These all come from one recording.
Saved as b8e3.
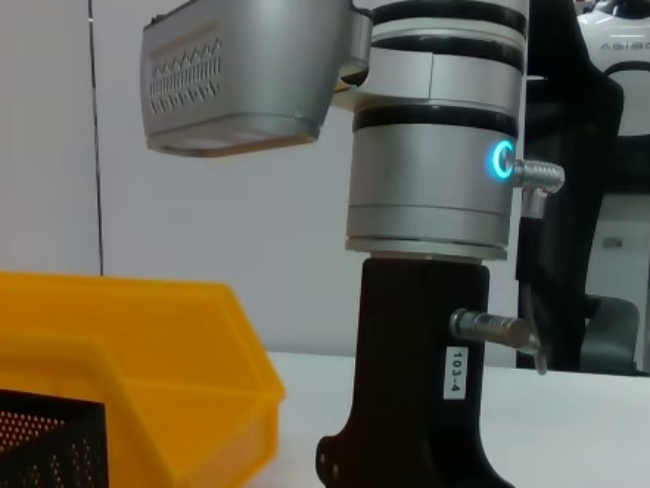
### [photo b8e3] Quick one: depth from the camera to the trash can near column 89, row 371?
About 15.0 inches.

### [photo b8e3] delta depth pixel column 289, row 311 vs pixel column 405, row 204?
About 22.1 inches.

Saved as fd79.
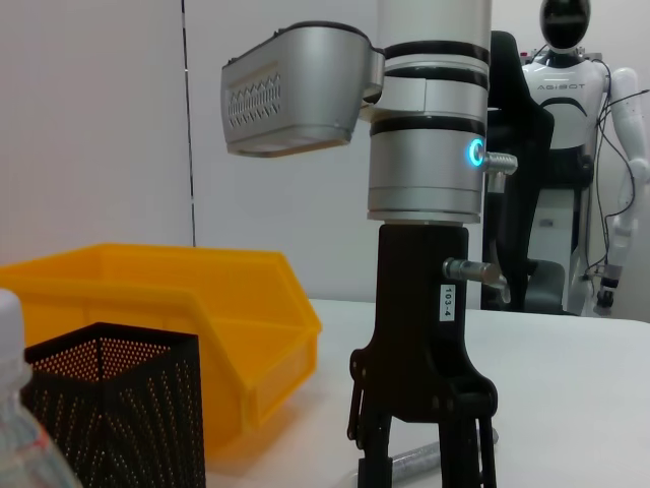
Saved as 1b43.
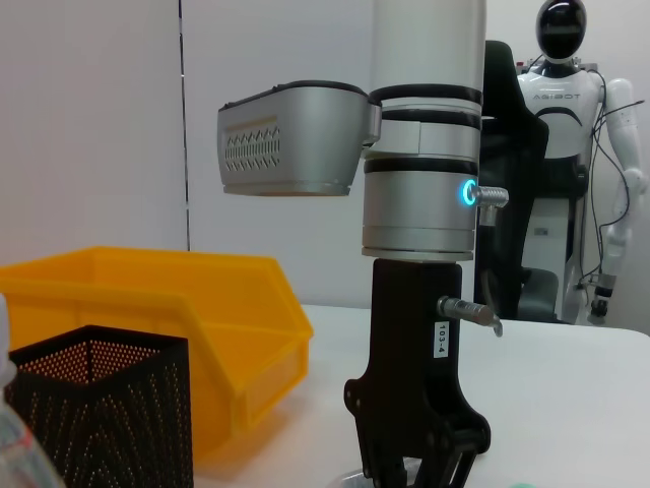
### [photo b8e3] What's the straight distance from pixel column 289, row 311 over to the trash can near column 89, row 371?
About 18.3 inches.

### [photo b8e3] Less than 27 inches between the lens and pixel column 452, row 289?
Yep.

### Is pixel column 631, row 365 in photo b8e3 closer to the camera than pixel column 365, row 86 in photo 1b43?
Nope.

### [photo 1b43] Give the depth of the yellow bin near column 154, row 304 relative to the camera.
About 15.5 inches.

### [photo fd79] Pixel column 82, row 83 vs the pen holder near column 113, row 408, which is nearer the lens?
The pen holder near column 113, row 408.

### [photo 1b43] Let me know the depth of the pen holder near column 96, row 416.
About 10.7 inches.

